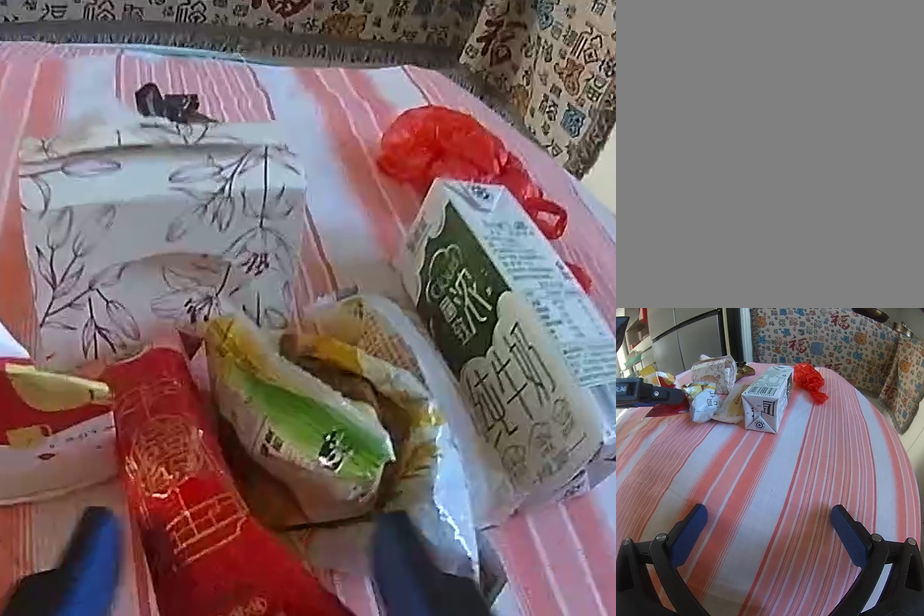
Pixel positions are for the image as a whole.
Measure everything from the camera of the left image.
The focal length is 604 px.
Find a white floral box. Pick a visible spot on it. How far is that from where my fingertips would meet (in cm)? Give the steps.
Where the fingertips would meet: pixel (244, 516), depth ≈ 13.1 cm
White floral box: pixel (157, 239), depth ≈ 16.4 cm
Forward = object depth - fingertip depth = 16.4 - 13.1 = 3.3 cm
Right of the fingertips ≈ -2.4 cm
Down from the fingertips ≈ -6.8 cm
Straight-line distance = √(forward² + right² + down²) = √(3.3² + (-2.4)² + (-6.8)²) = 7.9 cm
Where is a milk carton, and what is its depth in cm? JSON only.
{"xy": [532, 347], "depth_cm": 17.9}
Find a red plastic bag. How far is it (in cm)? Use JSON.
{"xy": [443, 146], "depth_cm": 27.2}
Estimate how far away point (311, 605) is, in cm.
10.7
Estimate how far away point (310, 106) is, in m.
0.326
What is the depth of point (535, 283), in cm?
19.1
